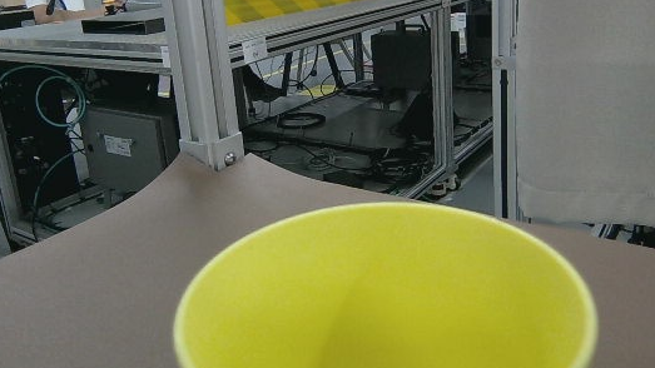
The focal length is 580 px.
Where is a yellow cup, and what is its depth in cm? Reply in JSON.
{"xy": [376, 299], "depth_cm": 16.1}
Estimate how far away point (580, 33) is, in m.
0.82
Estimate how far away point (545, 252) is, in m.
0.13
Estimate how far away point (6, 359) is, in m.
0.26
